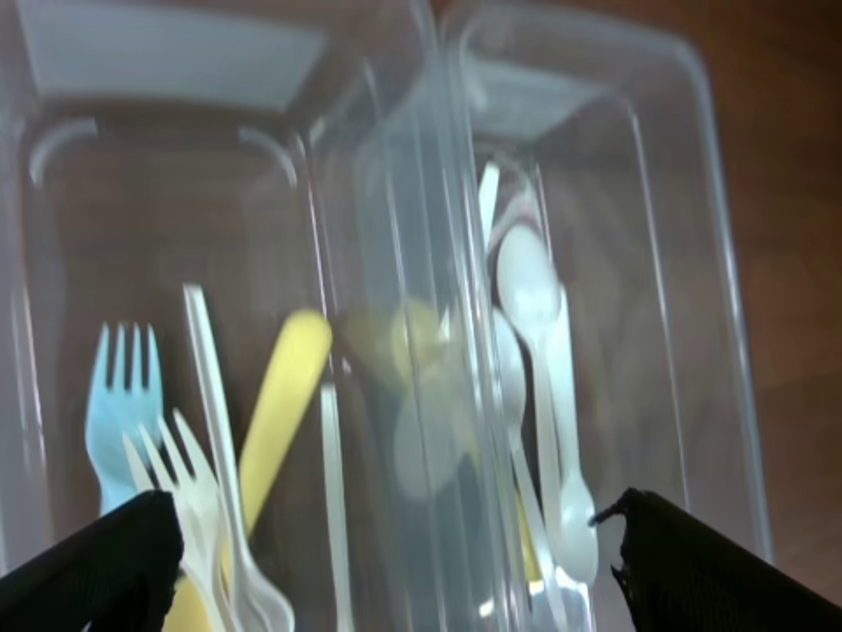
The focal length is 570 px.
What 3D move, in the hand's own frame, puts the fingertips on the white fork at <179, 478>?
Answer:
0.086 m left / 0.080 m down / 0.099 m forward
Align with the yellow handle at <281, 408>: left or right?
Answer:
left
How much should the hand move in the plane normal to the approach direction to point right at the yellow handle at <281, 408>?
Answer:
0.051 m left / 0.065 m down
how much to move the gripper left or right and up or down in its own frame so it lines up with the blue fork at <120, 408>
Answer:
0.106 m left / 0.052 m down
